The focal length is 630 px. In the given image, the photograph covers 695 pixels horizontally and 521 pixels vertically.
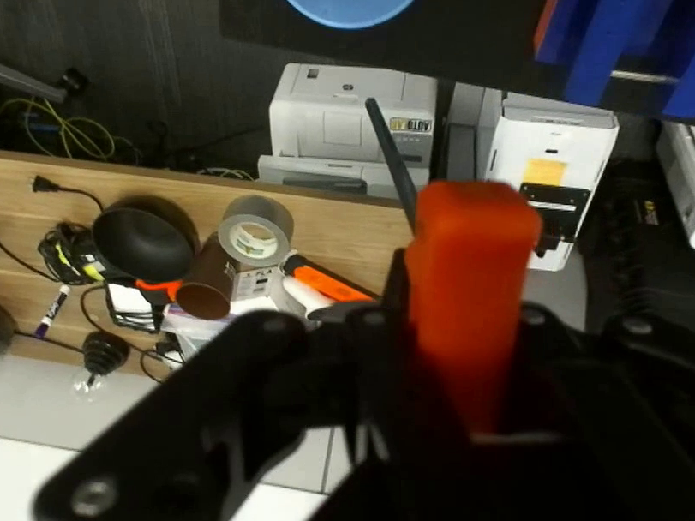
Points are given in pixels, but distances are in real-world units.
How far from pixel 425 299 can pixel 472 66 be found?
41.8cm

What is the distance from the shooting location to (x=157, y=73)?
1.476 meters

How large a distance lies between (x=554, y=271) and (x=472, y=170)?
0.297 m

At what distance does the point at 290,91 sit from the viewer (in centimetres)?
125.1

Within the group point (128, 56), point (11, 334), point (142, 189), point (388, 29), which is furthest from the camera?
point (128, 56)

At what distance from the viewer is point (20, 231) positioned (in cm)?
97.9

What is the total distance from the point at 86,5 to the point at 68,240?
723mm

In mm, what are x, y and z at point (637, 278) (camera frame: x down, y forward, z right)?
(36, 1226, 551)

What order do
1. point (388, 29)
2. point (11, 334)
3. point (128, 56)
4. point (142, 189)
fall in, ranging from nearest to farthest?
point (388, 29) → point (142, 189) → point (11, 334) → point (128, 56)

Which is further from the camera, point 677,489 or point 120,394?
point 120,394

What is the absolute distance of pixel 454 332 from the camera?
0.386 ft

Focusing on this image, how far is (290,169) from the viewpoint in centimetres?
123.6

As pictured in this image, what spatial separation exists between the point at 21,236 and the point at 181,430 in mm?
1025

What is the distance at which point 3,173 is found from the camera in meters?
0.904

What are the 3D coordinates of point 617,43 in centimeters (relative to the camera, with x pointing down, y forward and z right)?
(-12.9, 38.2, 15.9)

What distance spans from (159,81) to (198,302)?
2.602 ft

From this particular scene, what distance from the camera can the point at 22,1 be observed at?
4.642ft

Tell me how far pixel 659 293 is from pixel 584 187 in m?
0.240

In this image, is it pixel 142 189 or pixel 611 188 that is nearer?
pixel 142 189

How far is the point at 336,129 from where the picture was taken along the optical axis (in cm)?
123.3

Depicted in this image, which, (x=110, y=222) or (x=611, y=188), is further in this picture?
(x=611, y=188)

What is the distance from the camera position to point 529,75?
1.612 feet

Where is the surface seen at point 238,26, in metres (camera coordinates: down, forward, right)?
(-0.188, 0.504, -0.088)
